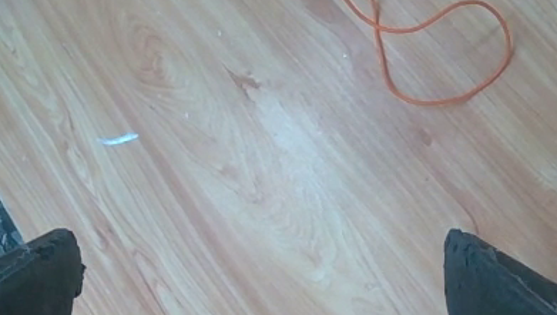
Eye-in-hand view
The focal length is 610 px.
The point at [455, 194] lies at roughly 31.0 cm from the camera.
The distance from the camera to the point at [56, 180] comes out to 42.7 cm.
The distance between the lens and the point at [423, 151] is 31.8 cm.
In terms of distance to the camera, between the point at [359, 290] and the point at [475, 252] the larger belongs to the point at [359, 290].
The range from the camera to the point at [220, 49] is 37.3 cm.
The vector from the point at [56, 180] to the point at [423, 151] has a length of 25.6 cm.
